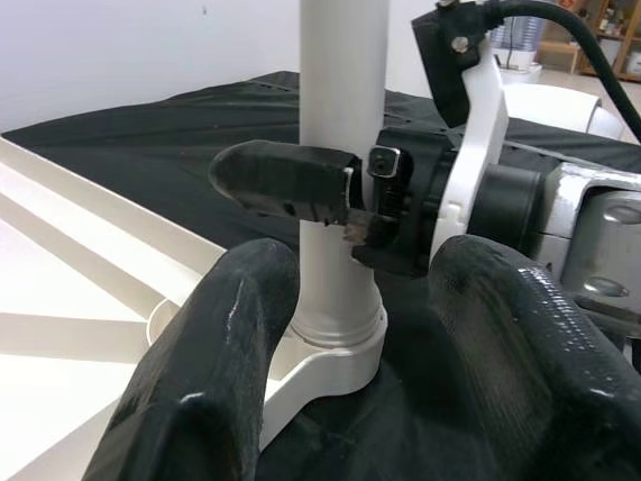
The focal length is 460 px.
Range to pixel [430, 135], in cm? 16.9 centimetres.
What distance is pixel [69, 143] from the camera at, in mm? 495 millimetres.
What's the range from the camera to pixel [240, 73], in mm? 807 millimetres.
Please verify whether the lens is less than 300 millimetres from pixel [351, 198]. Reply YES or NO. YES.
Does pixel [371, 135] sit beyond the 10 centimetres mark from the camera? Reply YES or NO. YES.
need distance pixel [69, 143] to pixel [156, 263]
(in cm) 28.4 centimetres.
